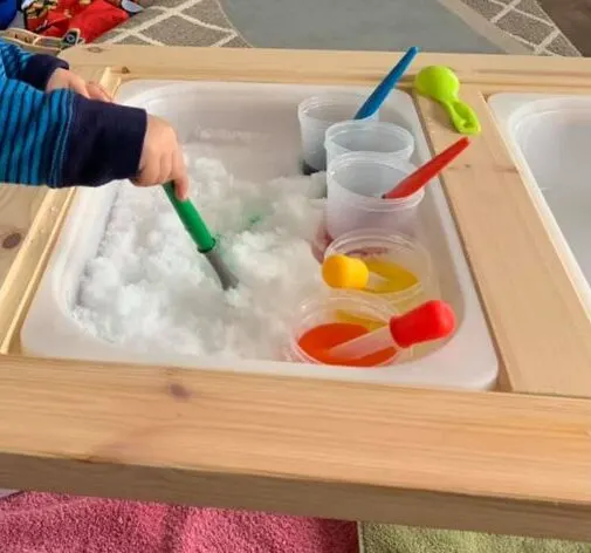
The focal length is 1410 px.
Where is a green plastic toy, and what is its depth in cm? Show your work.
Position in the image: (201, 237)
Opposite edges: (166, 183), (233, 287)
Size in the image = sqrt((233 - 166)**2 + (287 - 183)**2) = 124 px
Physical size ~ 9.3 cm
Distance from the camera = focal length * physical size / size in the image = 1410 * 9.3 / 124 = 105.8 cm
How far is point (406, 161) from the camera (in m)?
1.144
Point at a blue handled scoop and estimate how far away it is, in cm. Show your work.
Position in the image: (386, 86)
Opposite edges: (359, 118), (417, 48)
Size in the image = sqrt((417 - 359)**2 + (118 - 48)**2) = 91 px
Physical size ~ 7.6 cm
Distance from the camera = focal length * physical size / size in the image = 1410 * 7.6 / 91 = 117.8 cm
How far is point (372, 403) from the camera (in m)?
0.890
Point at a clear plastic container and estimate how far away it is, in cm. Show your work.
Position in the image: (337, 314)
Opposite edges: (293, 329), (396, 312)
Size in the image = sqrt((396 - 293)**2 + (329 - 312)**2) = 104 px
Physical size ~ 7.6 cm
Distance from the camera = focal length * physical size / size in the image = 1410 * 7.6 / 104 = 103.0 cm
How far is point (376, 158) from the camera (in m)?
1.139
